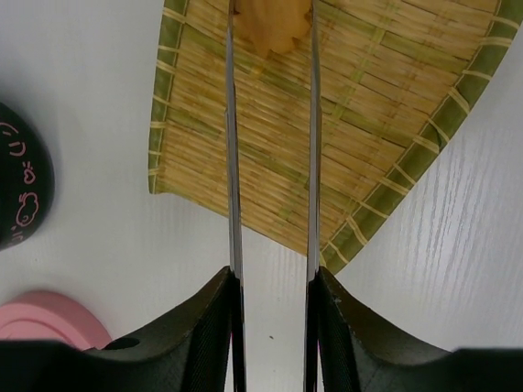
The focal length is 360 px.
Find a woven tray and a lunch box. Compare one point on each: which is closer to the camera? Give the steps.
Woven tray: pixel (402, 101), depth ~ 19.3 cm
Lunch box: pixel (13, 179), depth ~ 22.8 cm
Compare the depths: 19.3 < 22.8
Closer: woven tray
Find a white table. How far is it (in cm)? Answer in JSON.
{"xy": [466, 256], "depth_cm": 22.5}
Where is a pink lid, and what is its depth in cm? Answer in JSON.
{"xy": [41, 320], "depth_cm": 28.1}
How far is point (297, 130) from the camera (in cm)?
21.1
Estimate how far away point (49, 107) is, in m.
0.250
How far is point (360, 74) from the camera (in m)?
0.200
